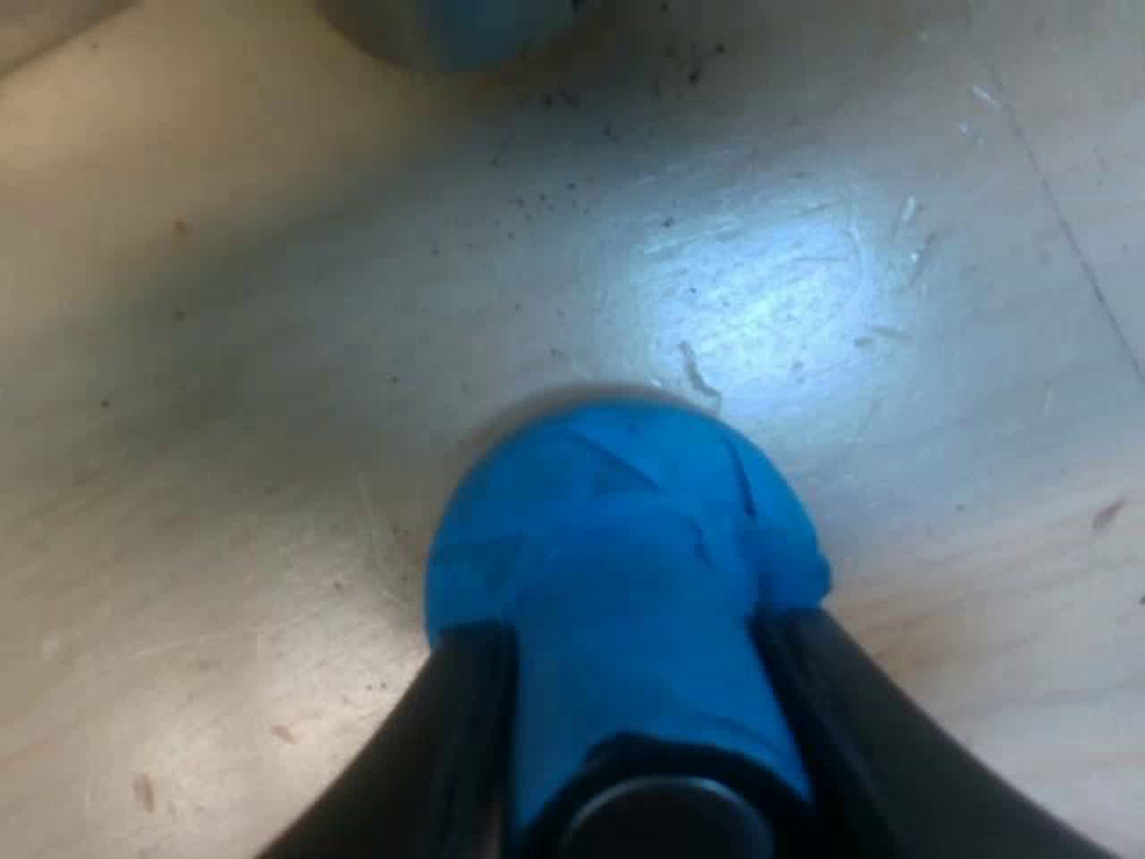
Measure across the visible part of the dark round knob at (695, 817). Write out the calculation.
Real size: about 1.4 cm
Opposite edges: (573, 817), (761, 817)
Apparent size = 761 - 573 = 188 px
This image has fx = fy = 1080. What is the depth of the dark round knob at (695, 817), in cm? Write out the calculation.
Depth = focal length * real size / apparent size = 1080 * 1.4 / 188 = 8.0 cm
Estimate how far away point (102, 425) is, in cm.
13.6
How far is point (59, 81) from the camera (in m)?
0.127
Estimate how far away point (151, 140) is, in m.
0.129
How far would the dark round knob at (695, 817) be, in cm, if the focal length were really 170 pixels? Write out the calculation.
Depth = focal length * real size / apparent size = 170 * 1.4 / 188 = 1.3 cm
